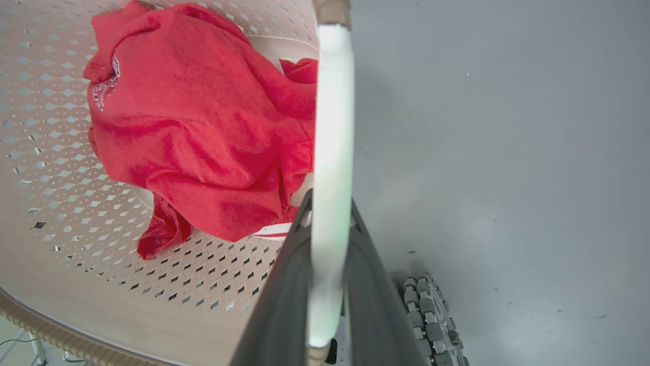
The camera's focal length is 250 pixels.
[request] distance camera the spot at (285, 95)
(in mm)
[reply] 212
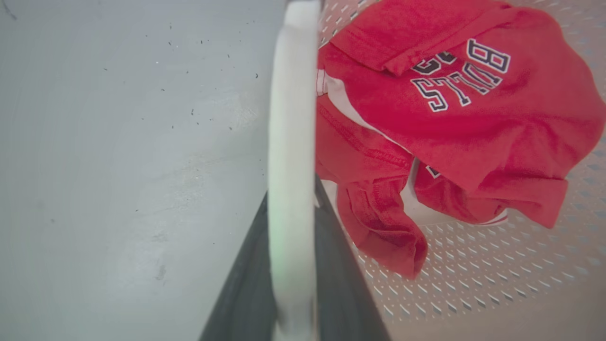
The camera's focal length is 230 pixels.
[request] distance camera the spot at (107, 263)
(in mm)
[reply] 243
